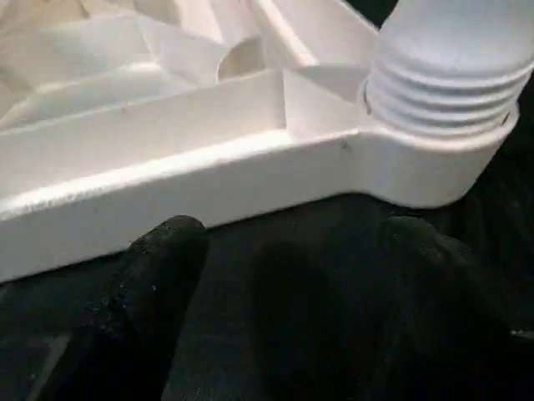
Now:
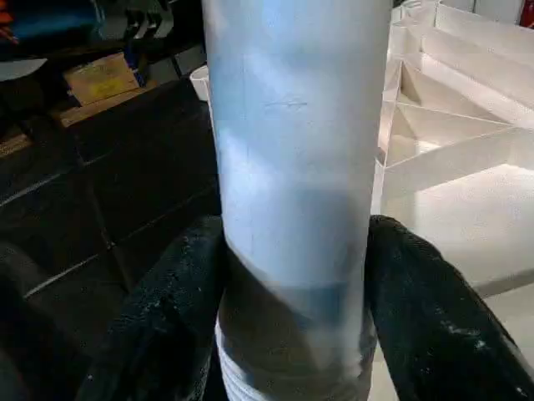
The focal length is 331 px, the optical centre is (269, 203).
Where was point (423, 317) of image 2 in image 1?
on the gripper
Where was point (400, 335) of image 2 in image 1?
on the gripper
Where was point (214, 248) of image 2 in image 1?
on the gripper
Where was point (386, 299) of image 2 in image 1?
on the gripper
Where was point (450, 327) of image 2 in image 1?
on the gripper
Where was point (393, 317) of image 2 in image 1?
on the gripper
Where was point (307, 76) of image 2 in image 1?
out of view
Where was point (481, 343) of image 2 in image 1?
on the gripper
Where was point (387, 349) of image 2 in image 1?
on the gripper
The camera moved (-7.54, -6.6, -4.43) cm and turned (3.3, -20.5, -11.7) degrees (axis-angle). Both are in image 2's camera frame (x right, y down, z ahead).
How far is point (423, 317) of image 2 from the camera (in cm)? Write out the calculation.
Same point in image 1: it moves with the camera, so can't triangulate
Estimated depth: about 6.8 cm
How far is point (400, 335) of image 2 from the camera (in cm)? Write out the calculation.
Same point in image 1: it moves with the camera, so can't triangulate
Estimated depth: about 7.4 cm
